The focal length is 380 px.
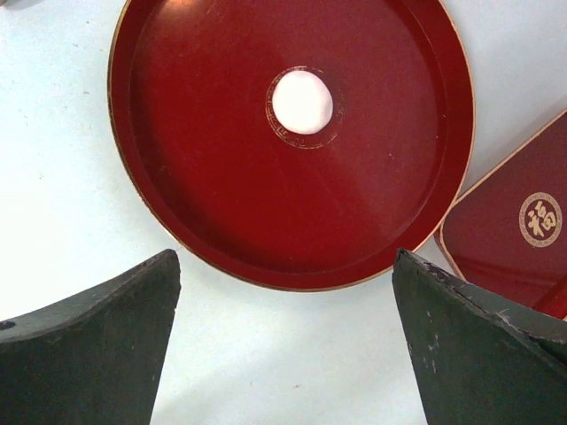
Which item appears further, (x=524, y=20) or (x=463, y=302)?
(x=524, y=20)

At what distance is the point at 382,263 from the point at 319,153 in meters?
0.107

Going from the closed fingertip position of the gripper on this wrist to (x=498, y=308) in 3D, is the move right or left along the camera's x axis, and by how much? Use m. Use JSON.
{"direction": "right", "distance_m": 0.049}

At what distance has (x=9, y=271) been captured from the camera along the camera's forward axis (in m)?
0.270

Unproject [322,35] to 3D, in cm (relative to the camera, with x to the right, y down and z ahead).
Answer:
(3.4, -15.2, 32.7)

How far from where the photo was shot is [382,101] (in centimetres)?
33.9

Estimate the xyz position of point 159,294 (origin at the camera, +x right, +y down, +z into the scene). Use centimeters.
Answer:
(-4.0, 2.6, 12.3)

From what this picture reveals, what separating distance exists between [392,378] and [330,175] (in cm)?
19.2

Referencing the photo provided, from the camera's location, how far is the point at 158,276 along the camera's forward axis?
0.122 meters

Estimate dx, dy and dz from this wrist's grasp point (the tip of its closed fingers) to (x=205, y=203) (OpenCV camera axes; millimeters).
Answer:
(-63, -25, 152)

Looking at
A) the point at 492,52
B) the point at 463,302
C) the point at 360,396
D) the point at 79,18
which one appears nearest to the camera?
the point at 463,302

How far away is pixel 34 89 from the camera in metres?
0.275

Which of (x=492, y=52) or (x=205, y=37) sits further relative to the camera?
(x=492, y=52)

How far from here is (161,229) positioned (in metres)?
0.295

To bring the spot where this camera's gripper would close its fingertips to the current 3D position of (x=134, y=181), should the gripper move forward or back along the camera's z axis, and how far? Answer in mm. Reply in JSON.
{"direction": "forward", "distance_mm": 120}

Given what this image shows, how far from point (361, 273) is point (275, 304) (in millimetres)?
76

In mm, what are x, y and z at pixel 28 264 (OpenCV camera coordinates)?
(-183, 37, 273)

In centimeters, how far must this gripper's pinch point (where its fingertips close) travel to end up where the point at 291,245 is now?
16.9

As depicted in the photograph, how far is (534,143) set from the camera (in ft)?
1.242

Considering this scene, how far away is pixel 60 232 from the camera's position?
27.9 centimetres

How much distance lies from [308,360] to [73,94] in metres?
0.281

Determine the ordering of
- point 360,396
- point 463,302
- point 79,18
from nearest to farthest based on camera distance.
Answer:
point 463,302, point 79,18, point 360,396

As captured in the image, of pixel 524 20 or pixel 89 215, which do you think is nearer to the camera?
pixel 89 215

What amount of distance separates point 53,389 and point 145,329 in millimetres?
43

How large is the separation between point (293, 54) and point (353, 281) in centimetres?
19.5

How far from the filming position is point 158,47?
0.963ft

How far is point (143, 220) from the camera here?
292 millimetres
